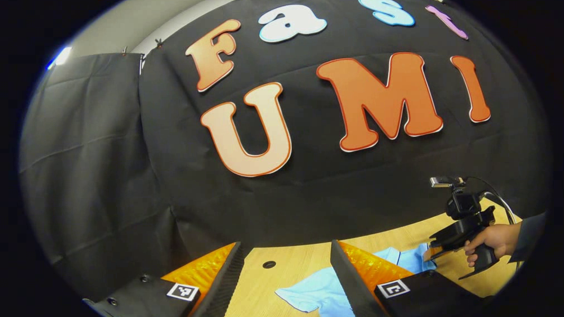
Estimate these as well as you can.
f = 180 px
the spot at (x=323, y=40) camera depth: 45.2cm
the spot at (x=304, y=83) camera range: 50.3cm
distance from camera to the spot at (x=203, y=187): 68.8cm
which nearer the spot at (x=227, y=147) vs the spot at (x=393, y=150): The spot at (x=393, y=150)
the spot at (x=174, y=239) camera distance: 67.5cm
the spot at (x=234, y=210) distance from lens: 68.0cm
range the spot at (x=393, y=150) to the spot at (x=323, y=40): 46.1cm
